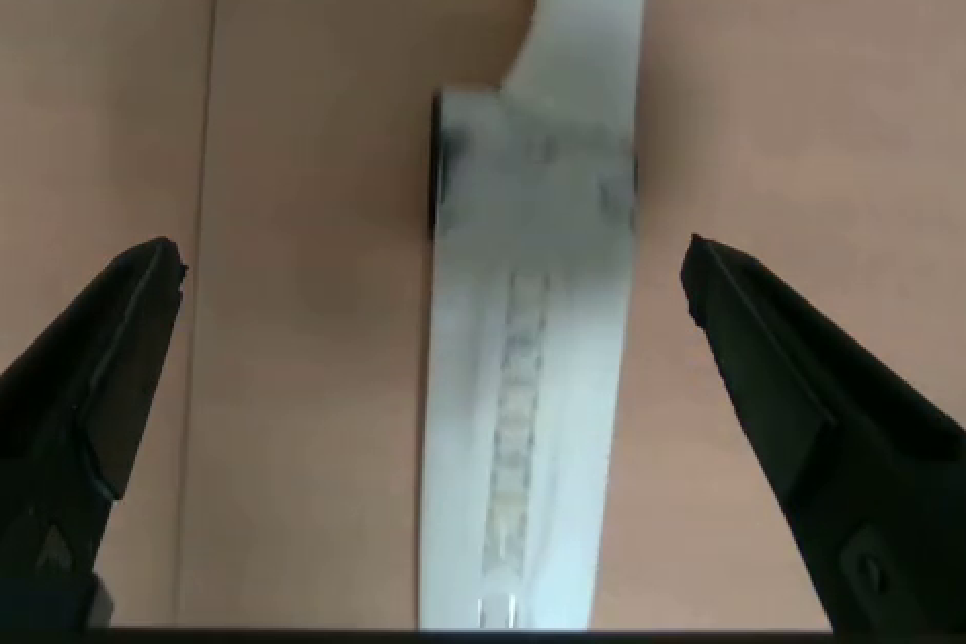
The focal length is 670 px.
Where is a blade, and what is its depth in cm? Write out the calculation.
Location: (534, 212)
Endpoints: (434, 260), (631, 273)
Apparent size = √((631 − 434)² + (273 − 260)²) = 197 px
Actual size ≈ 4.6 cm
Distance from the camera = focal length × actual size / apparent size = 670 × 4.6 / 197 = 15.6 cm
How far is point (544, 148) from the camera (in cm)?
15.1
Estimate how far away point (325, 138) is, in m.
0.157
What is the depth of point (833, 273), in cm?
16.5
